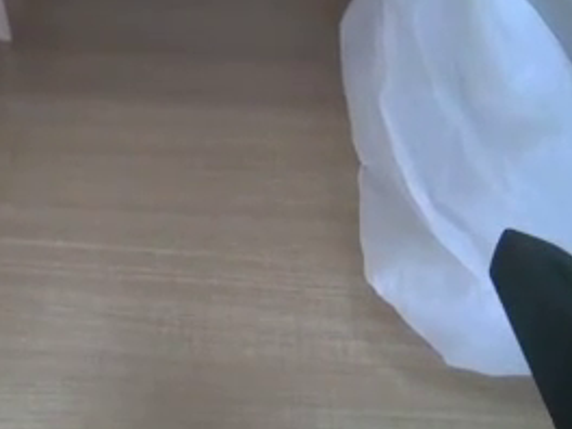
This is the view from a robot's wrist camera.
Is it the surface at (128,33) or the surface at (297,276) that's farther from the camera?
The surface at (128,33)

Give me the depth of the bag at (523,126).
15.3 inches

depth of the surface at (239,105) relative to the surface at (239,410), how much more
6.1 inches

the depth at the surface at (453,139)?
16.1 inches

